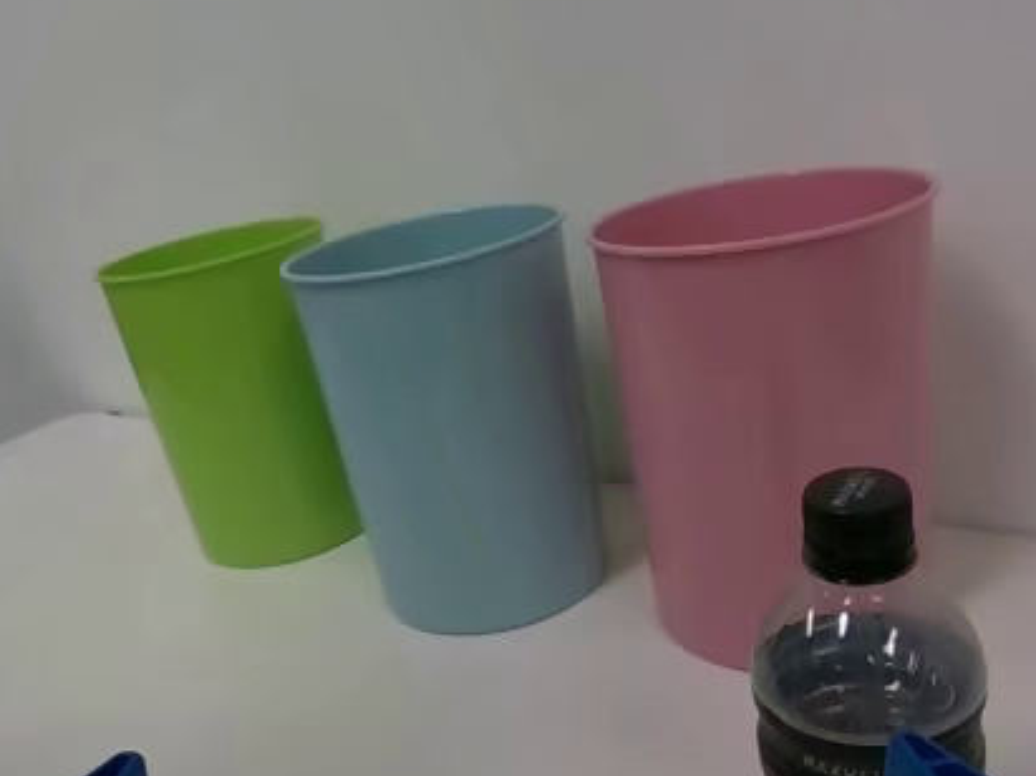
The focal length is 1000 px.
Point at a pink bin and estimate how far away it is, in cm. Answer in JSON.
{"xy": [737, 346], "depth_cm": 43.0}
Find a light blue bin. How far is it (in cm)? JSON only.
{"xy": [452, 386], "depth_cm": 52.4}
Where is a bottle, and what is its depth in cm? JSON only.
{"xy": [860, 643], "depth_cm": 28.2}
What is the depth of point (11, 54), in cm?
92.2
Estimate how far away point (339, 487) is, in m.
0.722
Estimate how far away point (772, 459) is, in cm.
45.2
